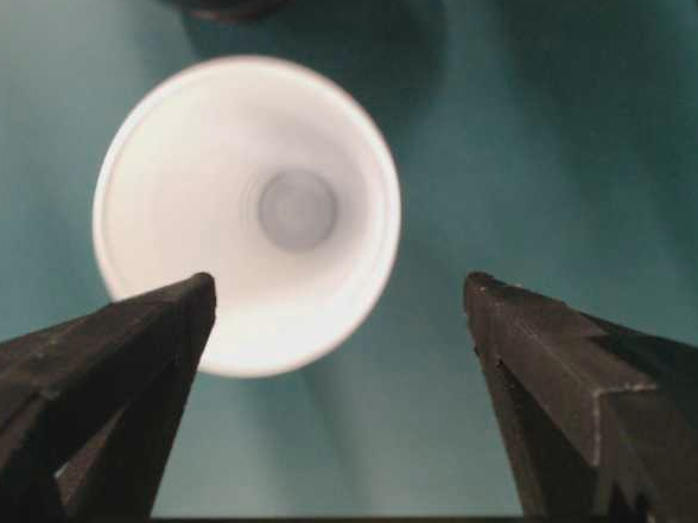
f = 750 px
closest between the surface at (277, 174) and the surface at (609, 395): surface at (609, 395)
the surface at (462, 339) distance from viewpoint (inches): 10.3
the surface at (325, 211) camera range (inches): 10.1
